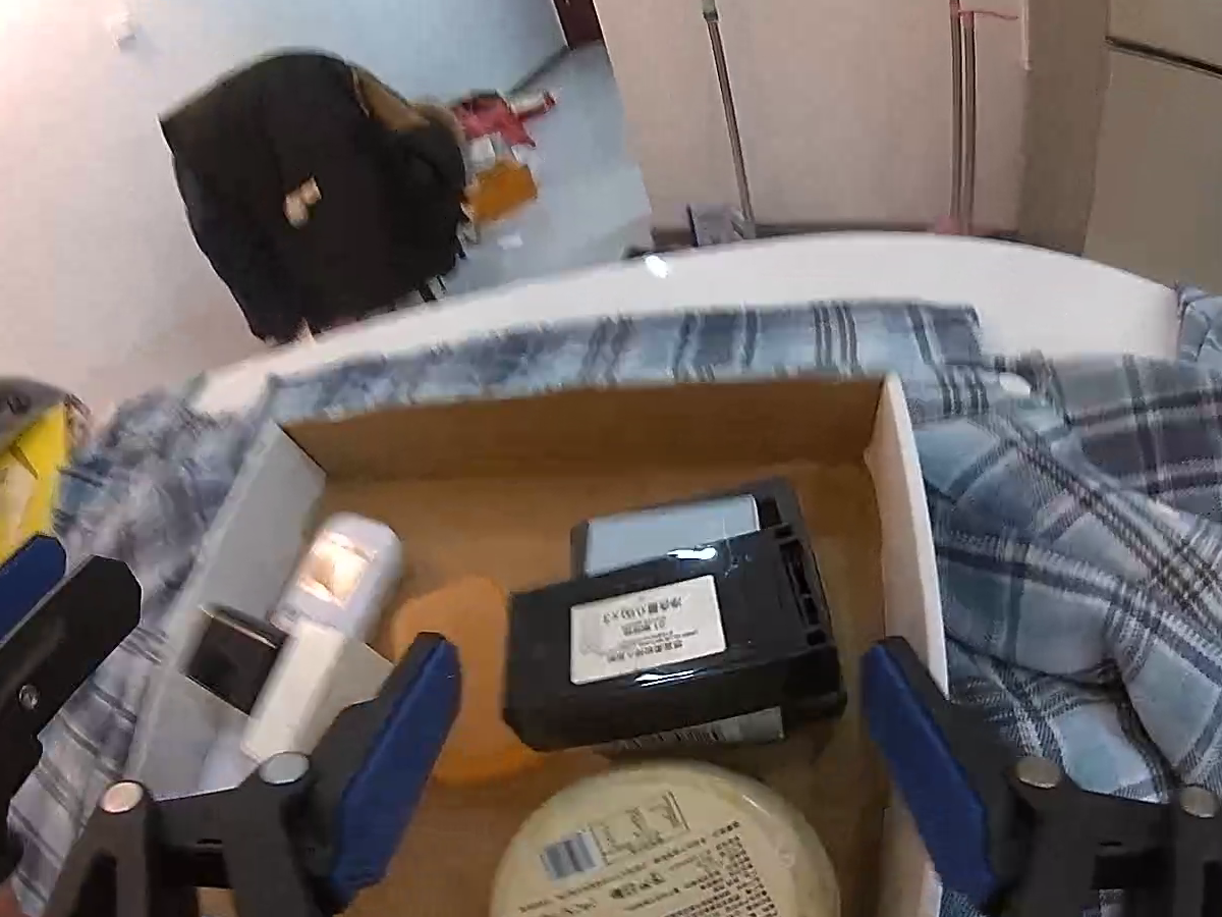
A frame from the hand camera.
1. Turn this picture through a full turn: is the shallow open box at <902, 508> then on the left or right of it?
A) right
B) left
A) right
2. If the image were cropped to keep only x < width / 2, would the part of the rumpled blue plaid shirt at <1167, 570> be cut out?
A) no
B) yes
B) yes
